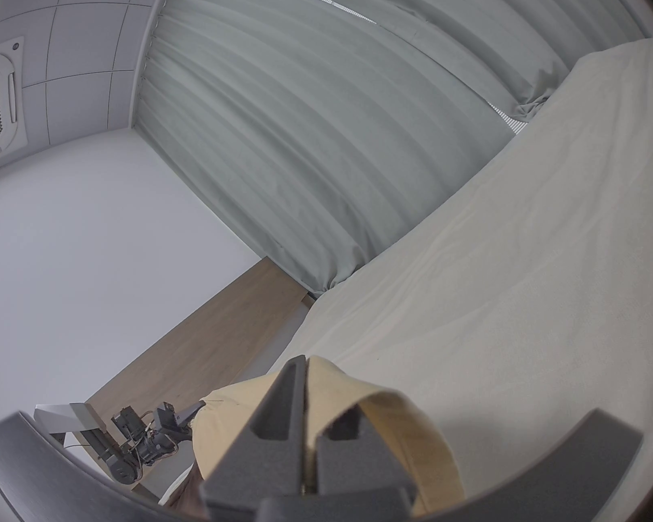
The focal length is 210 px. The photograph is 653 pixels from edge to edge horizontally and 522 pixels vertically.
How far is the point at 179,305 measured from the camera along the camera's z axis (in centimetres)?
98.0

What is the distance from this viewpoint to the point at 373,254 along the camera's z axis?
1153mm

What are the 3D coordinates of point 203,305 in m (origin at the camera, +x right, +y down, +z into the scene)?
(-0.658, 0.250, 1.002)

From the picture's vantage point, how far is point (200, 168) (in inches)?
50.43

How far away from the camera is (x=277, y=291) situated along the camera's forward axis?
1.32m

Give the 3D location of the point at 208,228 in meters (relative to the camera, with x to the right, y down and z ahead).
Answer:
(-0.854, -0.228, 1.364)

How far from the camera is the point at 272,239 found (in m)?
1.39

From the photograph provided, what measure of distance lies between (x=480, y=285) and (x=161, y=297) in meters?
1.33

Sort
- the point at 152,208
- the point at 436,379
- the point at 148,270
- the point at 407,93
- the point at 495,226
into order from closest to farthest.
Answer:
the point at 436,379
the point at 495,226
the point at 407,93
the point at 148,270
the point at 152,208

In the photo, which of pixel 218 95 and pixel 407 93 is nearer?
pixel 407 93

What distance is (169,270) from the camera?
1.05 meters

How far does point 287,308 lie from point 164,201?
3.980 feet

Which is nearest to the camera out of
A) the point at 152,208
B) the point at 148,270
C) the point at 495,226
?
the point at 495,226

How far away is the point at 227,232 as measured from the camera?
1.45 m

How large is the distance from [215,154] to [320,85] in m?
0.85

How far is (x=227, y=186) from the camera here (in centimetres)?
127.9

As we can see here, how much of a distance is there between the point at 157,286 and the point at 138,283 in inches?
4.50

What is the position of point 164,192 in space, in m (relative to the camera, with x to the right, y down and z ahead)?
(-1.248, -0.525, 1.286)

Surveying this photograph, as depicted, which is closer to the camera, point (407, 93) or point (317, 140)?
point (407, 93)

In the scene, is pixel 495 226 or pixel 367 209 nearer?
pixel 495 226

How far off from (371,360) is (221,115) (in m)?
1.43

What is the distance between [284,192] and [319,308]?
70.5 centimetres

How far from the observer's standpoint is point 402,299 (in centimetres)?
53.4
